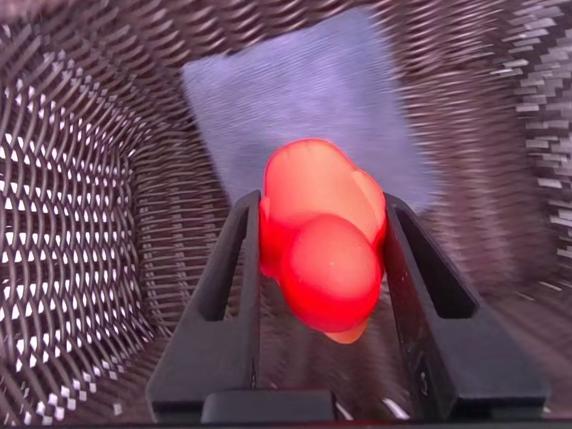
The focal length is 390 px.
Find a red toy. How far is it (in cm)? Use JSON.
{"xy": [322, 203], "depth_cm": 10.6}
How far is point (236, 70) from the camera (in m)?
0.161
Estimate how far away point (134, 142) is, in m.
0.243
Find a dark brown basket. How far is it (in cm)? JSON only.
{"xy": [76, 209], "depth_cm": 20.3}
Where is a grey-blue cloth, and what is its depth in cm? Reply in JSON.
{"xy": [304, 87], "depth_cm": 16.4}
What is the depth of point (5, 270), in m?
0.164
